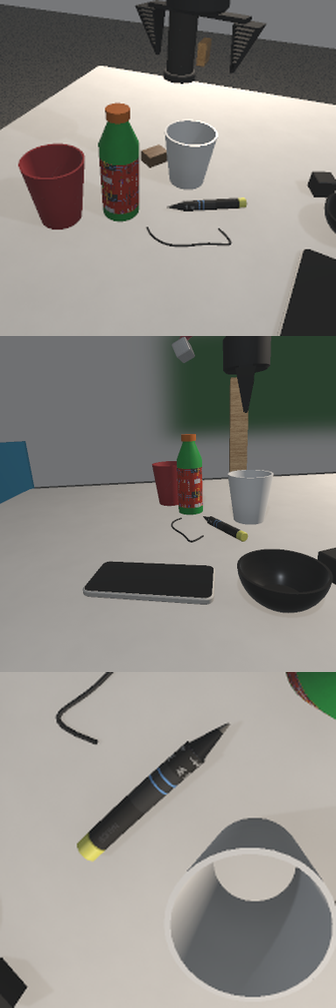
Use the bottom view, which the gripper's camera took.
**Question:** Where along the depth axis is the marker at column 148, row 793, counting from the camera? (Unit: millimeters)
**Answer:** Close to 295 mm.

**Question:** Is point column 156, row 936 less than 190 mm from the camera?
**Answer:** Nope.

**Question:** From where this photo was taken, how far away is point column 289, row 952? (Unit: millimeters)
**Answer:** 258 mm, roughly.

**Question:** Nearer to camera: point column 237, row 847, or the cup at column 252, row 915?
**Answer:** Point column 237, row 847 is nearer the lens.

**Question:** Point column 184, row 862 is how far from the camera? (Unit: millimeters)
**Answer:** Close to 321 mm.

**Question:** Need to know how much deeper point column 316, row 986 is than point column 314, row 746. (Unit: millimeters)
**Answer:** Around 50 mm deeper.

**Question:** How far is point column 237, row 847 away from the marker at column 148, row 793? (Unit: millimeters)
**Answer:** Just about 91 mm.

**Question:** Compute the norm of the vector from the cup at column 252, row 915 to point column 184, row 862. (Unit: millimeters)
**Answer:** That's roughly 55 mm.

